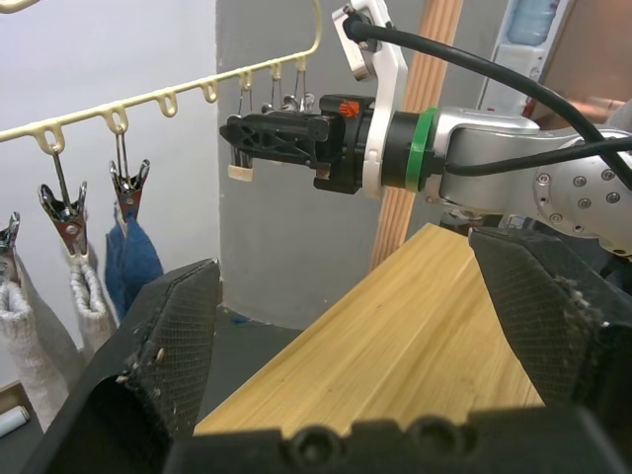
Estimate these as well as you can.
Need depth of the spot at pixel column 217, row 423 from the camera. Round it.
30 centimeters.

am i right that the spot at pixel column 114, row 438 is further from camera than the spot at pixel column 464, row 270
No.

distance from camera to the spot at pixel column 383, row 298? Round it.
46 centimeters.

Between the spot at pixel column 471, row 292 and the spot at pixel column 218, row 445, which is at greater depth?
The spot at pixel column 471, row 292.

